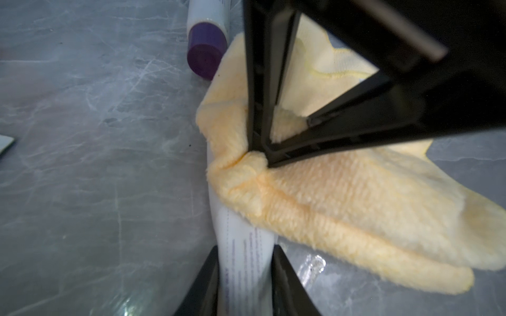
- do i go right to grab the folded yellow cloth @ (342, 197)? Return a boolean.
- True
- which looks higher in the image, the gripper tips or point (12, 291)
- The gripper tips are higher in the image.
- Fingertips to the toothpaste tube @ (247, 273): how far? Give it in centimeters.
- About 1.5cm straight-line.
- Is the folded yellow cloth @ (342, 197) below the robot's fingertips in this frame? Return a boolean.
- False.
